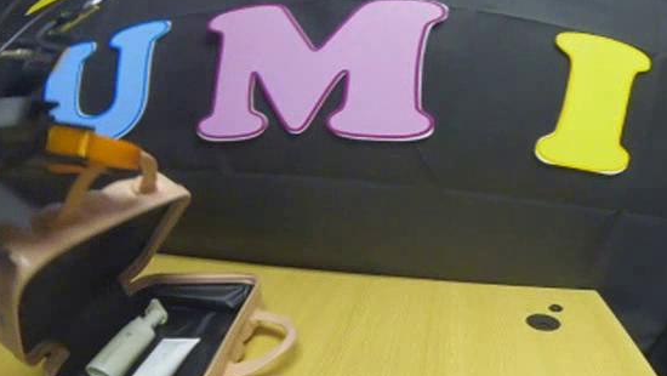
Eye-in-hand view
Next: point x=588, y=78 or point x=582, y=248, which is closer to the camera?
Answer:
Point x=588, y=78
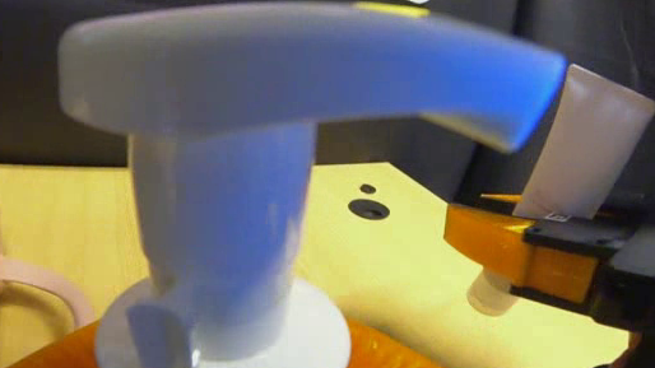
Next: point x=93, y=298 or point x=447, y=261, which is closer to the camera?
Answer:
Point x=93, y=298
